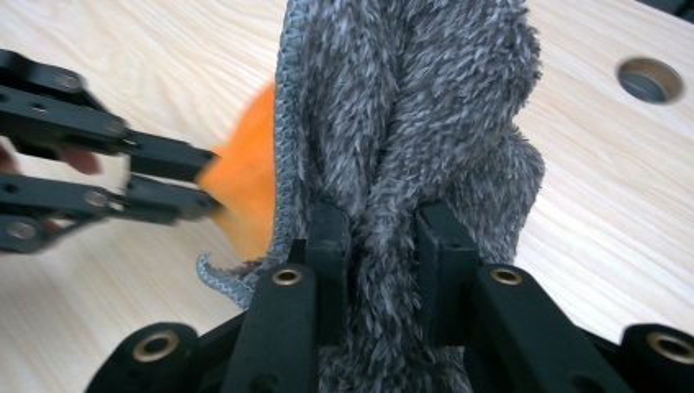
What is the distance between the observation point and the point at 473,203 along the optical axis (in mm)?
105

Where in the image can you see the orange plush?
(239, 187)

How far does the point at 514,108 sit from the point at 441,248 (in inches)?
1.68

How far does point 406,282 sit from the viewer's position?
0.286 feet

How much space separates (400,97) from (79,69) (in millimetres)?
343

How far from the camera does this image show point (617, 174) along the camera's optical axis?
0.827 ft

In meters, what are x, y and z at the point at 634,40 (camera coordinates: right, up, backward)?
(0.249, 0.135, -0.305)

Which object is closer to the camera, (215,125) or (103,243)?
(103,243)

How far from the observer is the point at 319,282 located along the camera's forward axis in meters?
0.073

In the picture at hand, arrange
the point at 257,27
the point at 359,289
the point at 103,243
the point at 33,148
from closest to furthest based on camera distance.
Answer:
the point at 359,289 < the point at 33,148 < the point at 103,243 < the point at 257,27

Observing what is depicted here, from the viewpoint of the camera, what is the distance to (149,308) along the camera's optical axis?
0.222 metres

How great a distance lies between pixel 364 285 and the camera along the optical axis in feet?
0.283

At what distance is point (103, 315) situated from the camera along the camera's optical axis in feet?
0.726

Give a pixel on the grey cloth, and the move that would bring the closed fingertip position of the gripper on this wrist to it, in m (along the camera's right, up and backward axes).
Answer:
(410, 107), offset (0.007, 0.029, 0.024)

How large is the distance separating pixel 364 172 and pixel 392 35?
34mm

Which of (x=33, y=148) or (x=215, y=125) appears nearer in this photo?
(x=33, y=148)

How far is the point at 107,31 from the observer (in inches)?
12.96

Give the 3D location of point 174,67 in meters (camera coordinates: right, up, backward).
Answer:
(-0.149, 0.111, -0.307)

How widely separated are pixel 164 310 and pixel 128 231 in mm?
64
